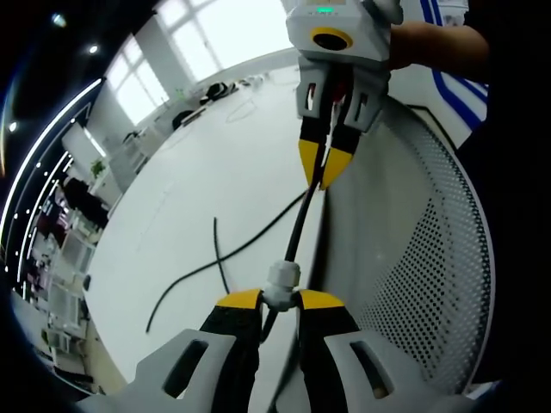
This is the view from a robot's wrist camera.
Find the depth of the spot at (272, 337). In centimeters, please.
Answer: 24.1 cm.
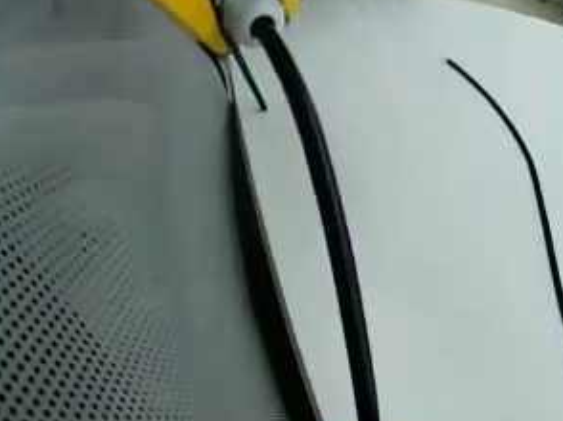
Find the depth of the spot at (362, 242). In centimeters, please.
Answer: 31.0 cm.
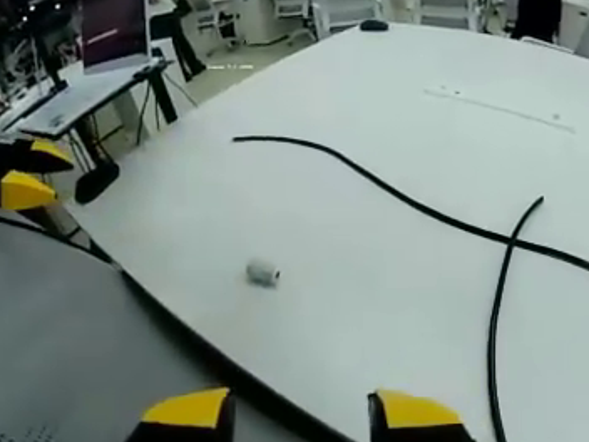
Find the depth of the spot at (300, 186). In centimeters, please.
Answer: 45.6 cm.
